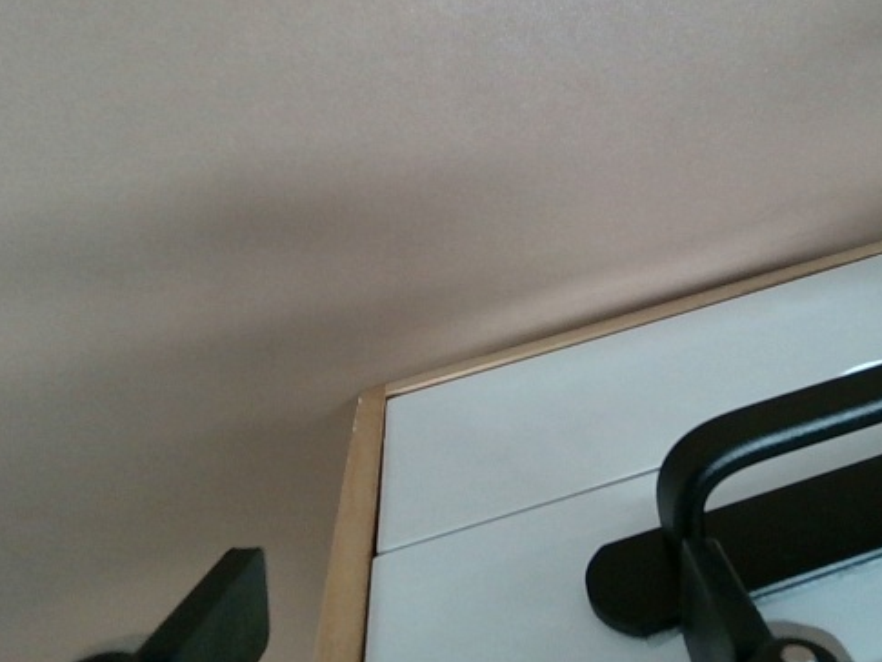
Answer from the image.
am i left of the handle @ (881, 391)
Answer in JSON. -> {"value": true}
